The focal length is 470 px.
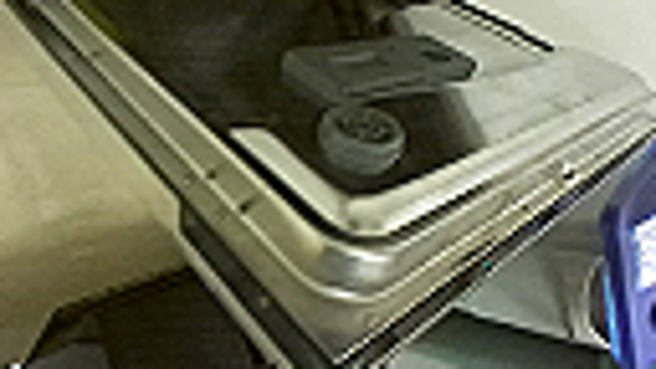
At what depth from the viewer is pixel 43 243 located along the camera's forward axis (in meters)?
0.759

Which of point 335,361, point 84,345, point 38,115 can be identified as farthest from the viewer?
point 38,115

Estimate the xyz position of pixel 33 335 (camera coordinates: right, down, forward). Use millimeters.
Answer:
(-348, 180, 566)

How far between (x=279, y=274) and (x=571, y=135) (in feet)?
0.944

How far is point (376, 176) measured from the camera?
270 mm

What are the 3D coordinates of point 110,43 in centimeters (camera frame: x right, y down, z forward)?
(-16.2, -10.5, 35.5)

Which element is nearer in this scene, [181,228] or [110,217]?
[181,228]

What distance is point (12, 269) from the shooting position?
73.3 cm

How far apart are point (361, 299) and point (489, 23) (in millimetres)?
534

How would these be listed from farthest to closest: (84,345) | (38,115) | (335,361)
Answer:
(38,115) > (84,345) > (335,361)

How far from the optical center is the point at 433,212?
0.896 feet

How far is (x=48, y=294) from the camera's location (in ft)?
2.496

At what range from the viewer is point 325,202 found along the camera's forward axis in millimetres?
249

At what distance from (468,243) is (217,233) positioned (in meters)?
0.164

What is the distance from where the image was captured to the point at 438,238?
27.9 cm

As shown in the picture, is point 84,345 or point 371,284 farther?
point 84,345

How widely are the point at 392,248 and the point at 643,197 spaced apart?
0.646 metres

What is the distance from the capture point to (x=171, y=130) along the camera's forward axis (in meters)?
0.317

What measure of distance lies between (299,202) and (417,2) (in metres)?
0.577

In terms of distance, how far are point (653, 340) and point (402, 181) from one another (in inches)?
26.84

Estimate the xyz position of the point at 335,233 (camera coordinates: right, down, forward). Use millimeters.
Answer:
(4, 25, 243)

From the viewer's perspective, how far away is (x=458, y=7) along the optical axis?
0.679m
